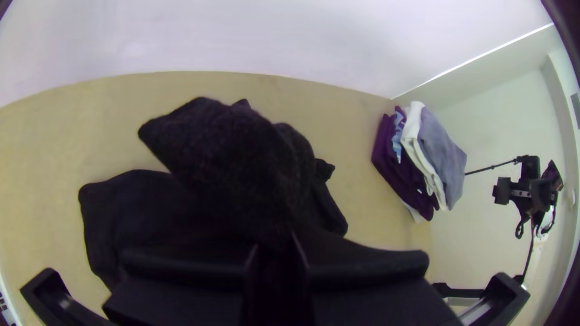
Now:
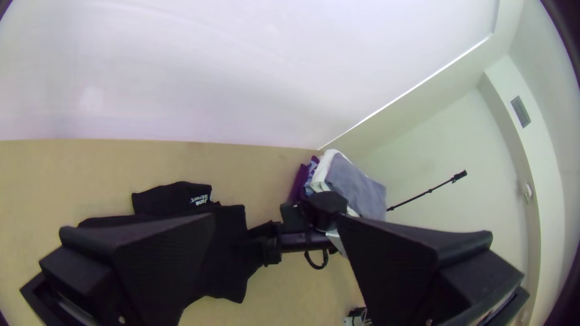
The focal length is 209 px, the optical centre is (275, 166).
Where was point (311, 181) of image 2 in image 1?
[401, 135]
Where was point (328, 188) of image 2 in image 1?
[419, 146]
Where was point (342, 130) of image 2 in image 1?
[415, 83]
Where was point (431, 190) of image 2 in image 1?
[493, 167]
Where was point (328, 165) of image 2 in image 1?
[418, 120]
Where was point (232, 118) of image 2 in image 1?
[306, 53]
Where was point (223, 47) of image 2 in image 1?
out of view
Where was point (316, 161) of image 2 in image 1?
[401, 113]
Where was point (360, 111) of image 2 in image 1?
[438, 66]
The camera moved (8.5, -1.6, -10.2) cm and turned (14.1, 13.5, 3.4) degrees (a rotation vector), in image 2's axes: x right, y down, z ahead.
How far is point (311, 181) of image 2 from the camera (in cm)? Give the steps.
Match in image 1: (401, 135)
Lens distortion: too large to triangulate
Estimated depth ≈ 58.9 cm
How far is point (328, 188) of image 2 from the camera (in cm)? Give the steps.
Match in image 1: (419, 146)
Lens distortion: too large to triangulate
Estimated depth ≈ 57.7 cm
